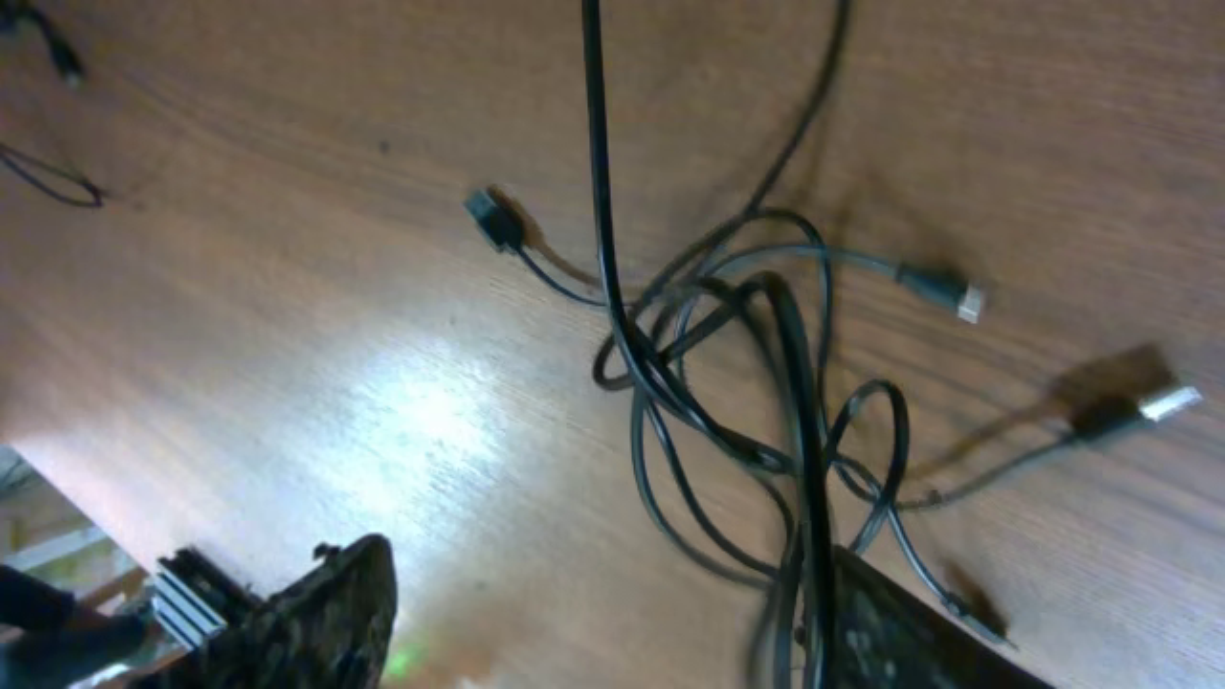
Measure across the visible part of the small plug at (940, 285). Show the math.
Actual size ≈ 2.7 cm
Edges: (902, 265), (981, 308)
Apparent size = sqrt((981 - 902)^2 + (308 - 265)^2) = 90 px
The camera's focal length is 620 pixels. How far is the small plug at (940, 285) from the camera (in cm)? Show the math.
Depth = focal length * actual size / apparent size = 620 * 2.7 / 90 = 18.6 cm
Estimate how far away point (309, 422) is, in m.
0.378
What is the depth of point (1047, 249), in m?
0.184
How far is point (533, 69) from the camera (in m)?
0.258
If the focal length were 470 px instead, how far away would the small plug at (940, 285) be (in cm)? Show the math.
Depth = focal length * actual size / apparent size = 470 * 2.7 / 90 = 14.1 cm
